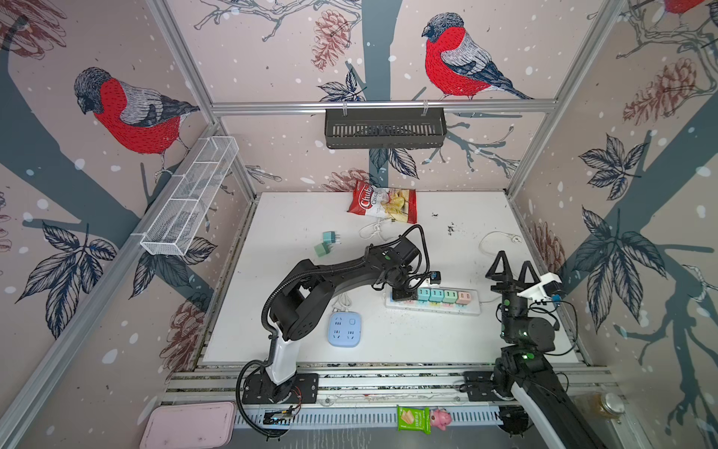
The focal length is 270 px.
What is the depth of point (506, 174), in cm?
120.9
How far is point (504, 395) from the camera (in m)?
0.705
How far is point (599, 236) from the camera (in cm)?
77.2
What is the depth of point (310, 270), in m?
0.521
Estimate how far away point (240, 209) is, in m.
1.212
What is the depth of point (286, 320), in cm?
49.4
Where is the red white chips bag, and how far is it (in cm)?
(401, 205), 115.3 cm
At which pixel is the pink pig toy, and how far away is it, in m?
(439, 418), 0.682 m
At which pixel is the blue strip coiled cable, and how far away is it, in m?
(338, 306), 0.888 m
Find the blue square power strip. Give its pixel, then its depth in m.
(344, 330), 0.826 m
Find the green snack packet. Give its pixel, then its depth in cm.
(408, 419), 69.0 cm
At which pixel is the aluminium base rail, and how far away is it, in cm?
(347, 400), 73.3 cm
